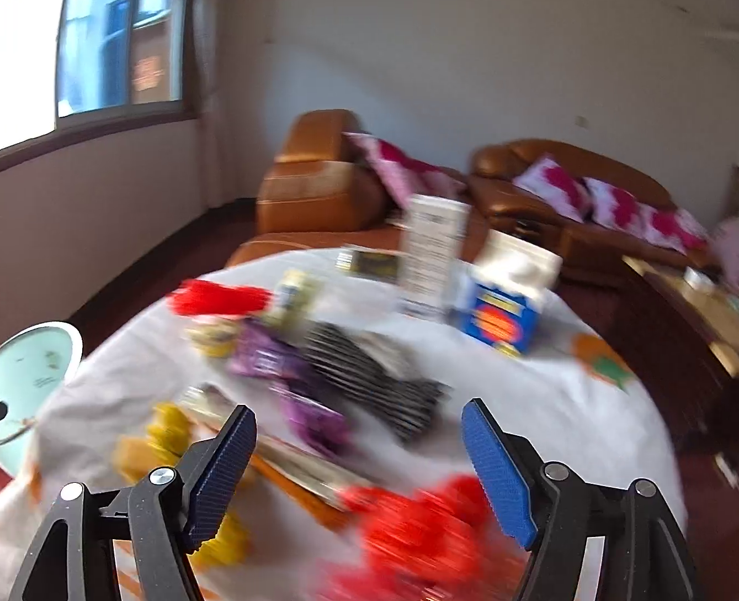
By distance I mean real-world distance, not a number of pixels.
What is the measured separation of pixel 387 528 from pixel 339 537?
0.177 feet

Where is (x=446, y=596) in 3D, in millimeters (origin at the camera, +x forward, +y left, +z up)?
(113, -39, -140)

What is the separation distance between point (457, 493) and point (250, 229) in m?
2.514

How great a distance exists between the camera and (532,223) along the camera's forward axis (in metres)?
1.718

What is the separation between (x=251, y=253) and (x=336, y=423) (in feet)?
2.964

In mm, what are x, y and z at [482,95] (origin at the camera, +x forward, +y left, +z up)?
(2198, -888, 1598)

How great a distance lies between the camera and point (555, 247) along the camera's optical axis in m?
1.761

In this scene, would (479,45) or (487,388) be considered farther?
(479,45)

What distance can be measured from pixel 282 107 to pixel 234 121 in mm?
409

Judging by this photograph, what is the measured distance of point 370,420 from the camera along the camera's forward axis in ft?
0.831

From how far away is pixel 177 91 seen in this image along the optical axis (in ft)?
5.877

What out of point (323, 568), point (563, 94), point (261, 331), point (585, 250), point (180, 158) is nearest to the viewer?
point (323, 568)

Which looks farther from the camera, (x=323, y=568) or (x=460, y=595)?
(x=323, y=568)

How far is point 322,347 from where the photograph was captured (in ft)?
0.895

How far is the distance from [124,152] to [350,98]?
1.654m

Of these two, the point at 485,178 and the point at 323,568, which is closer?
the point at 323,568

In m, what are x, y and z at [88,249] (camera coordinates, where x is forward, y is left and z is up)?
(1.221, 1.354, 0.269)

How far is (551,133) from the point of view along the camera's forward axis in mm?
2272

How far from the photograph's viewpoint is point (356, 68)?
214.9 centimetres

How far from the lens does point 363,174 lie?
1.362 metres

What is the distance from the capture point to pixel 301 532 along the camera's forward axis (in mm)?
169

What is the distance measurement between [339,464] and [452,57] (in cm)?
278.6

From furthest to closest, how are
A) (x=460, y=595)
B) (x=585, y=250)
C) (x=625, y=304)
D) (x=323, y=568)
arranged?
1. (x=585, y=250)
2. (x=625, y=304)
3. (x=323, y=568)
4. (x=460, y=595)
